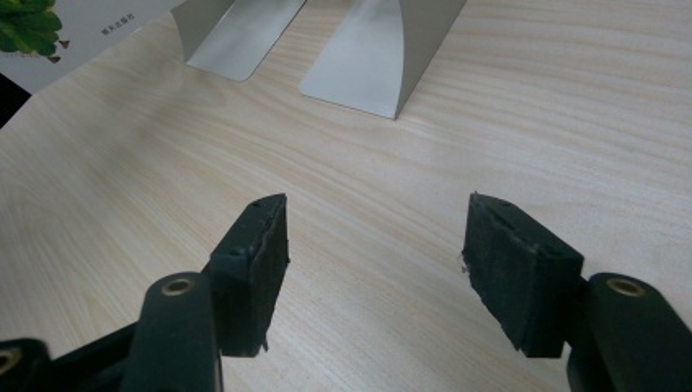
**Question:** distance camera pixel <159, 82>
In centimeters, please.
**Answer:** 32.8 centimeters from the camera.

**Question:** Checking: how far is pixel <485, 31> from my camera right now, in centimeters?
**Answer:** Depth: 21.6 centimeters.

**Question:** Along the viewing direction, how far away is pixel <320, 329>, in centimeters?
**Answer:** 17.7 centimeters from the camera.

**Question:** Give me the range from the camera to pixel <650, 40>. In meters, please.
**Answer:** It's about 0.177 meters away.

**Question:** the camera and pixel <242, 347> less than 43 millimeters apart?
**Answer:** No

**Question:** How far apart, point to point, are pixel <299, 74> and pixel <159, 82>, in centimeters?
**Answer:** I get 15.5 centimeters.

